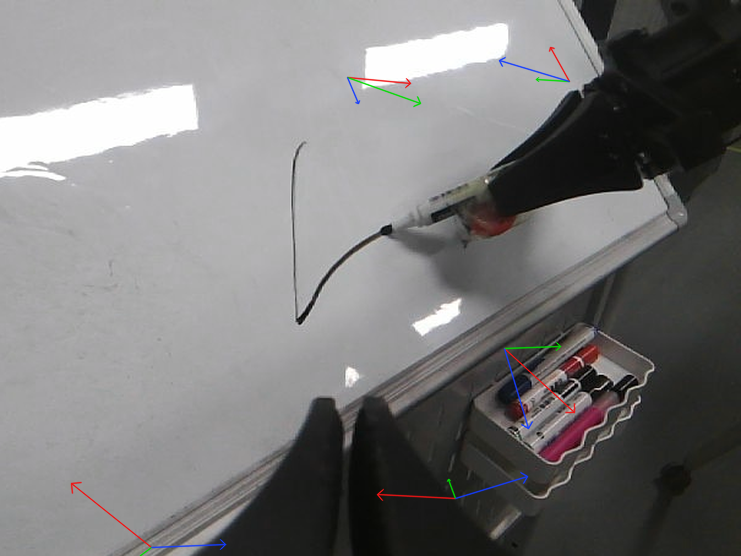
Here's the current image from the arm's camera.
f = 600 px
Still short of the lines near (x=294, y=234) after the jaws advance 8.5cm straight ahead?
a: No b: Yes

b: Yes

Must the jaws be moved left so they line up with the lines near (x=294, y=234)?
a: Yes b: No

a: Yes

